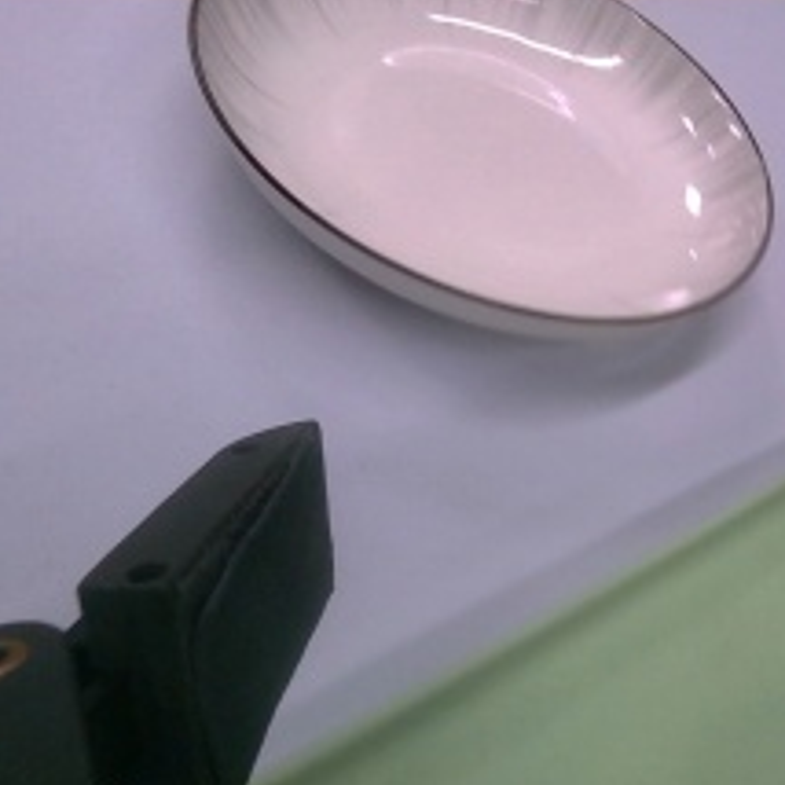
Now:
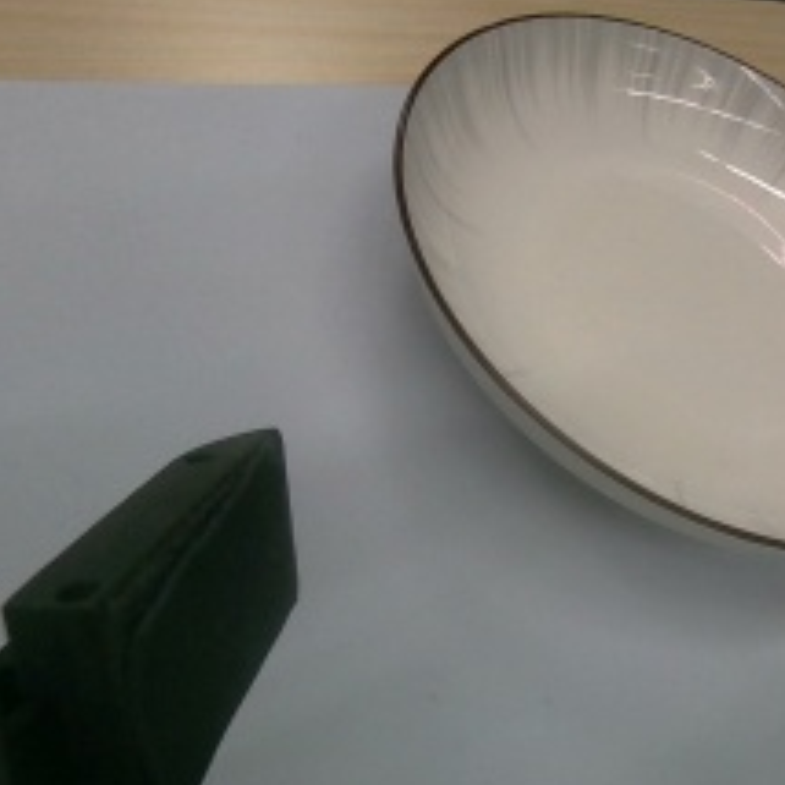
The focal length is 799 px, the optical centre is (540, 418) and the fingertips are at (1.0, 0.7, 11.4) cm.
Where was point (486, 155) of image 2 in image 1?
[289, 39]
